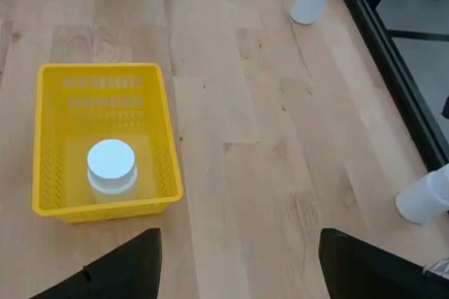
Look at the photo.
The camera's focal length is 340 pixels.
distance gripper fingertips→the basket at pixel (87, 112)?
0.286 m
